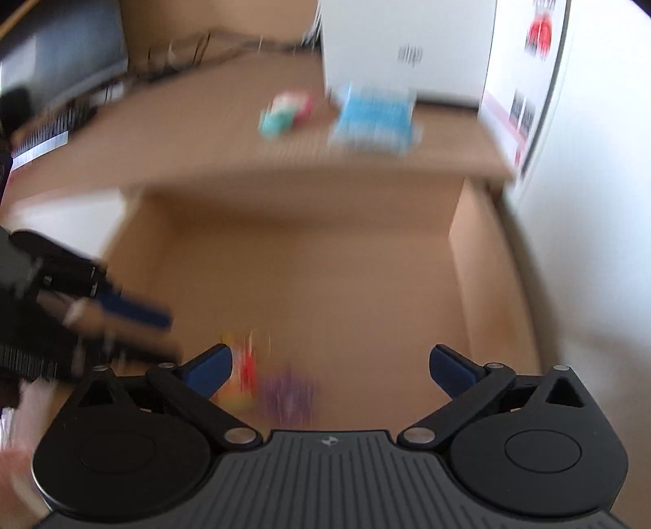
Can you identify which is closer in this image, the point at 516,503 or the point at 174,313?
the point at 516,503

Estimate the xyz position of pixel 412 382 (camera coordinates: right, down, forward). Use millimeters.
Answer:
(66, 87, 234)

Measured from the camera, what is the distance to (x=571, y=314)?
0.566 ft

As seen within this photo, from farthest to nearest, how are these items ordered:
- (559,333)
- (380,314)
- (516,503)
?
(380,314) > (559,333) > (516,503)

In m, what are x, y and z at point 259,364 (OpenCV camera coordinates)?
(-0.063, 0.076, 0.252)

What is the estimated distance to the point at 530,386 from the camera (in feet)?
0.24

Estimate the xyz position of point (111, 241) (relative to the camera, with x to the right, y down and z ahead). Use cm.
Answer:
(-21.9, -3.5, 24.3)

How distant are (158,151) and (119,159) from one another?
0.246 ft

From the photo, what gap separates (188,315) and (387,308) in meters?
0.20

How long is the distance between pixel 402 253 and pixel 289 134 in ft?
0.57

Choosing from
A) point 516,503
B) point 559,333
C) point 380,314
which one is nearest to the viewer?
point 516,503

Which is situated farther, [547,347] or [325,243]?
[325,243]

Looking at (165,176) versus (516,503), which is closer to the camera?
(516,503)

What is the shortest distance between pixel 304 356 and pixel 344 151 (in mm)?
190

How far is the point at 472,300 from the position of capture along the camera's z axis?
0.852 feet

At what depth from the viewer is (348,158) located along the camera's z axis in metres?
0.27

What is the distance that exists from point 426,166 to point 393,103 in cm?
6.8

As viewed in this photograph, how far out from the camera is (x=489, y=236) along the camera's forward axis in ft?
0.77

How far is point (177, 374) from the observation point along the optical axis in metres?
0.08

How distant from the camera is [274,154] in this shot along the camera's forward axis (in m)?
0.28

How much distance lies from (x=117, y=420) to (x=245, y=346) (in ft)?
0.70

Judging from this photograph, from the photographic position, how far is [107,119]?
43.7cm

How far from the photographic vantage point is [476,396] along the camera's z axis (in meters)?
0.07
